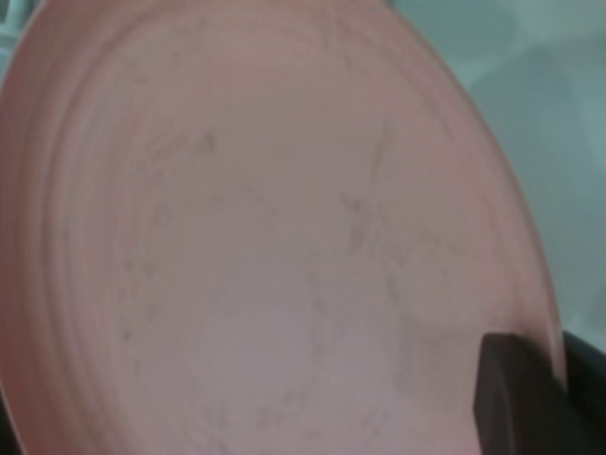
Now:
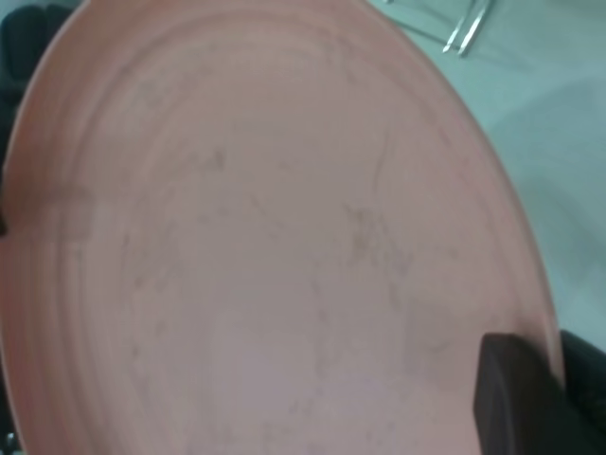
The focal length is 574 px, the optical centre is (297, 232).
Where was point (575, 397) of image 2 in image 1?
on the gripper
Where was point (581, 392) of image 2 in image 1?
on the gripper
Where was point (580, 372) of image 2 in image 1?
on the gripper
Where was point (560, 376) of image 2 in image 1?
on the gripper
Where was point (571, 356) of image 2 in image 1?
on the gripper
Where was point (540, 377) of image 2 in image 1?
on the gripper
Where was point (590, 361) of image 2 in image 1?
on the gripper
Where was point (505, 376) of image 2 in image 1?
on the gripper
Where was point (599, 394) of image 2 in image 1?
on the gripper
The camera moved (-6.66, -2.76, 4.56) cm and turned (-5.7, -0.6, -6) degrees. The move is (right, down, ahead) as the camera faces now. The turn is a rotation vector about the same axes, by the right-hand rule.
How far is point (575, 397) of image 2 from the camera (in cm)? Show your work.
Same point in image 1: it moves with the camera, so can't triangulate
Estimated depth ≈ 11.3 cm
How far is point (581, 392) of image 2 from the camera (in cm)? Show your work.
Same point in image 1: it moves with the camera, so can't triangulate
Estimated depth ≈ 11.2 cm
